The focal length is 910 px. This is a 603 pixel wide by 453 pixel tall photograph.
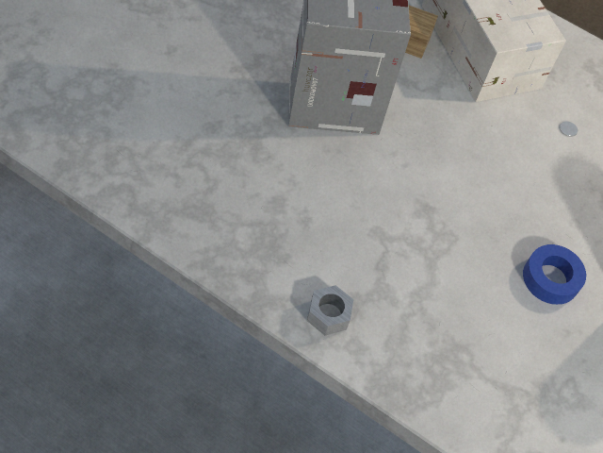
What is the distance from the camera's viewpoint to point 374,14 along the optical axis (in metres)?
0.87

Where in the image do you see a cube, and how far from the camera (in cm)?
(419,30), 103.4 cm

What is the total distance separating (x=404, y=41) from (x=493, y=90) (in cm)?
19.5

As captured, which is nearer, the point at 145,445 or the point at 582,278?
the point at 582,278

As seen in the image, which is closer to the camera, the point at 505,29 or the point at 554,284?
the point at 554,284

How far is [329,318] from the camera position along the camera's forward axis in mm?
841

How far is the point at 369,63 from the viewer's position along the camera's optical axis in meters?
0.90

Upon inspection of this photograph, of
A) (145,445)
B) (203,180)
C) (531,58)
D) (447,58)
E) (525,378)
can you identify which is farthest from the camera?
(145,445)

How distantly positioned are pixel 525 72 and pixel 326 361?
41.5 cm

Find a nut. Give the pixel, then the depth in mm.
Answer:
(335, 300), 863 mm

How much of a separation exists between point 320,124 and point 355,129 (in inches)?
1.54

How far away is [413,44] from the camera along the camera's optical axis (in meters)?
1.05

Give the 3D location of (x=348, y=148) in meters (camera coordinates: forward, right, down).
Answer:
(0.977, 0.050, -0.084)

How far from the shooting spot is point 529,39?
98.6cm

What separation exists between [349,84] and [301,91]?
0.05m

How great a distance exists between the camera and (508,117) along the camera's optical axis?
103.0 cm

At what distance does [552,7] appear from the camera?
2.23 m

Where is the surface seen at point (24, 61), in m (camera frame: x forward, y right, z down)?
(0.986, -0.301, -0.178)

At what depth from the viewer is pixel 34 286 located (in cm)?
165.2
